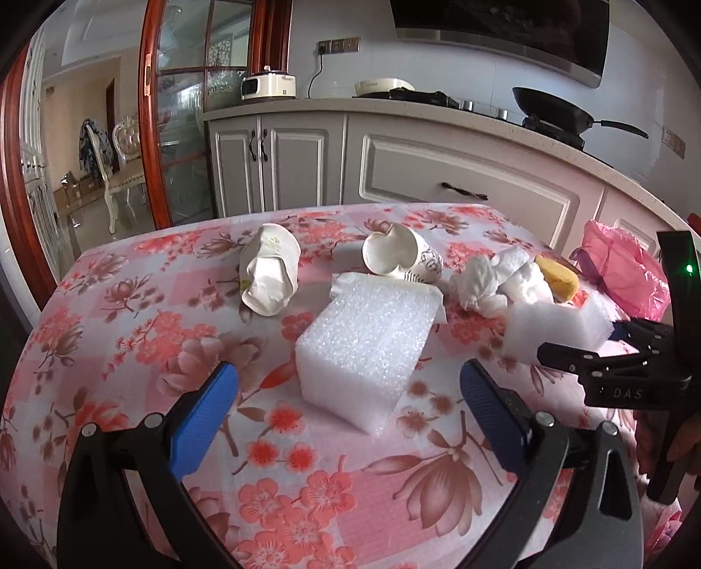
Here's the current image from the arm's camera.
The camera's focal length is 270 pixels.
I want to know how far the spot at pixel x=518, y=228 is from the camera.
approximately 43.1 centimetres
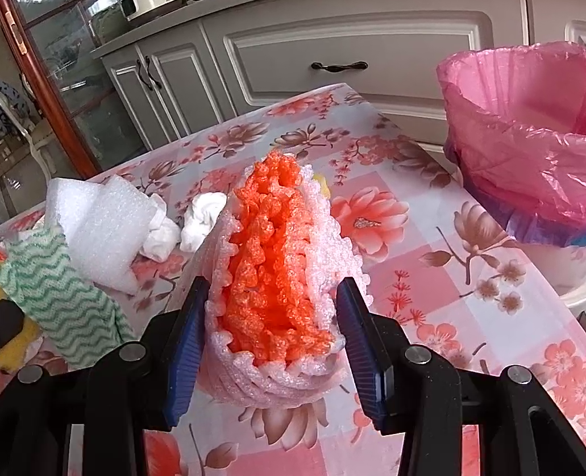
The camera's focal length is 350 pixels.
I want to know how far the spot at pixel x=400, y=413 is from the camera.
approximately 6.8 centimetres
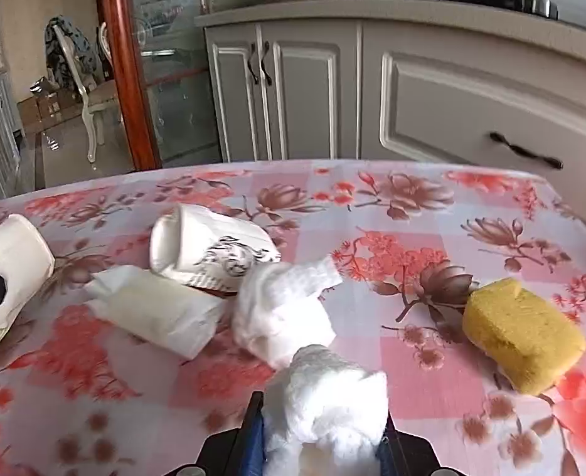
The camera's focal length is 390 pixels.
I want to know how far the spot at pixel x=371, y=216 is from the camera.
approximately 32.5 centimetres
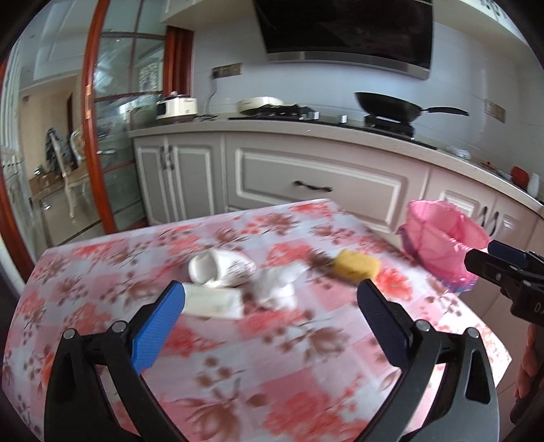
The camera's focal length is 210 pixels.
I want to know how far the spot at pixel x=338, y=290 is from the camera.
approximately 28.2 centimetres
